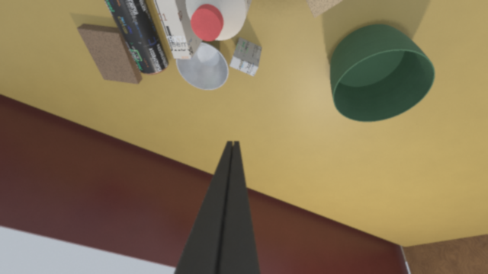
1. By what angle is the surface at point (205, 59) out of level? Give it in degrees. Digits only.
1
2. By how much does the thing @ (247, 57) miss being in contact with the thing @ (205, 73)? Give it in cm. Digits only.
1.0
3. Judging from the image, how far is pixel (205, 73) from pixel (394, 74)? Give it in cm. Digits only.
32.0
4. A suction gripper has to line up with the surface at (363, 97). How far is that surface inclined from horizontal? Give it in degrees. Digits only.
84
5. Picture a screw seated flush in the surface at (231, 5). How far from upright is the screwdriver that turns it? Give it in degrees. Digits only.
53
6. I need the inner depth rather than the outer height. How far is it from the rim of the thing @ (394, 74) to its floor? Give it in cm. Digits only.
8.3
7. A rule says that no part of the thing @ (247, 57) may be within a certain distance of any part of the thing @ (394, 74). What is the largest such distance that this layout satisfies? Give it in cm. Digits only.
10.9
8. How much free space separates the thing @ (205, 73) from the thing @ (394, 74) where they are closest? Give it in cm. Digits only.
16.0
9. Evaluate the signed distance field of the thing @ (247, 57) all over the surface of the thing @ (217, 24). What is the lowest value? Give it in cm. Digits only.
3.8
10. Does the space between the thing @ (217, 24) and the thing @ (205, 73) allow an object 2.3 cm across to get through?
yep
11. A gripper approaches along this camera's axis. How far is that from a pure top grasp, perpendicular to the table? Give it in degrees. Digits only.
50
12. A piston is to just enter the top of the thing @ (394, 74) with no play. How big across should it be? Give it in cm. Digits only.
11.6
